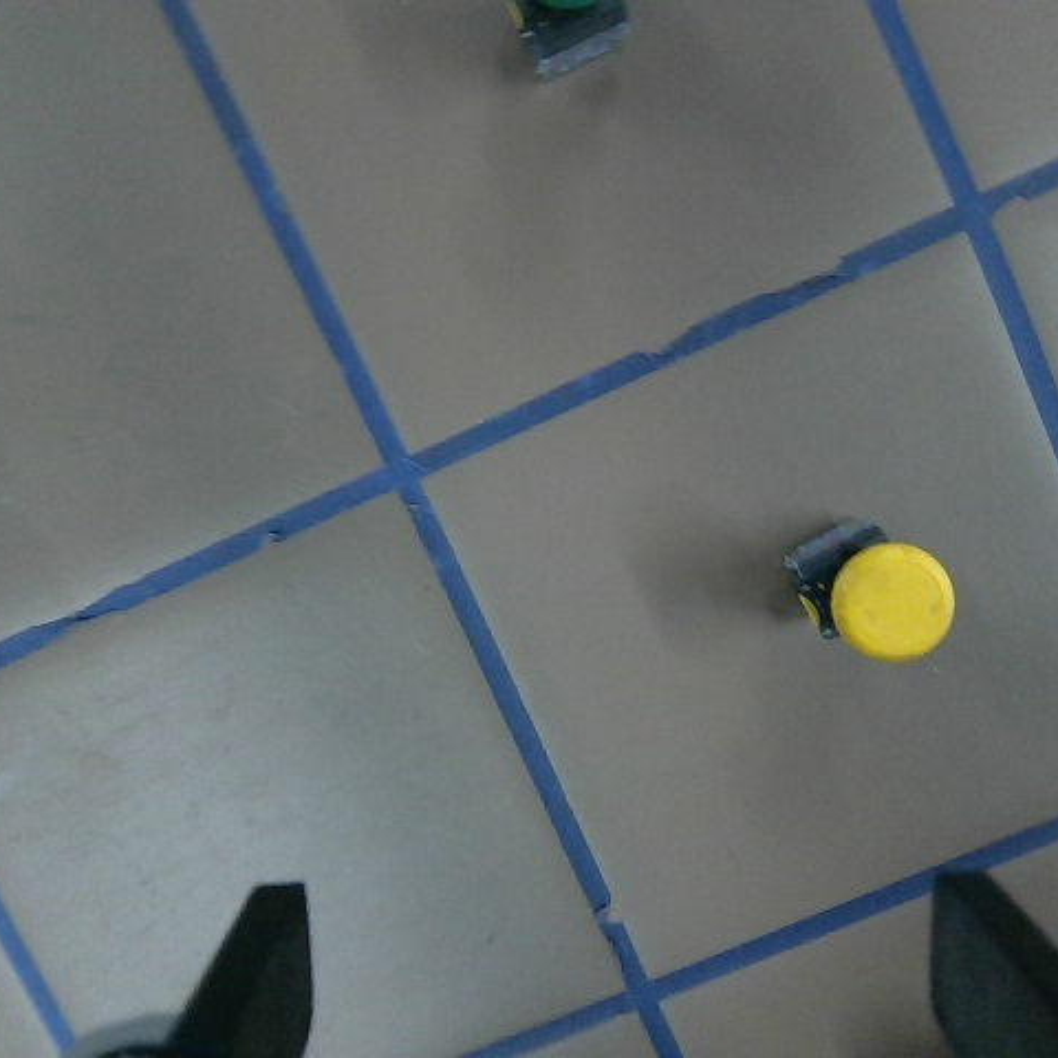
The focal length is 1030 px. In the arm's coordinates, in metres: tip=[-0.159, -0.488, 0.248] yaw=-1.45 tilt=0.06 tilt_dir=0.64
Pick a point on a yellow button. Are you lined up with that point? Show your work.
Yellow button: pixel (893, 596)
Spot straight below the gripper: (590, 638)
Error right in the picture: about 0.097 m
Error up in the picture: about 0.025 m
Picture right, in the arm's axes = (cos(yaw), sin(yaw)) = (cos(-1.45), sin(-1.45)) = (0.121, -0.993)
Picture up, in the arm's axes = (-sin(yaw), cos(yaw)) = (0.993, 0.121)
Move = error right * picture right + error up * picture up = 0.097 * (0.121, -0.993) + 0.025 * (0.993, 0.121) = (0.037, -0.093) m
Goal = tip + move = (-0.159, -0.488) + (0.037, -0.093) = (-0.122, -0.581) m
Length of the move = sqrt(0.037^2 + (-0.093)^2) = 0.100 m
Lined up (within 0.02 m)? 0.100 >= 0.02, so no
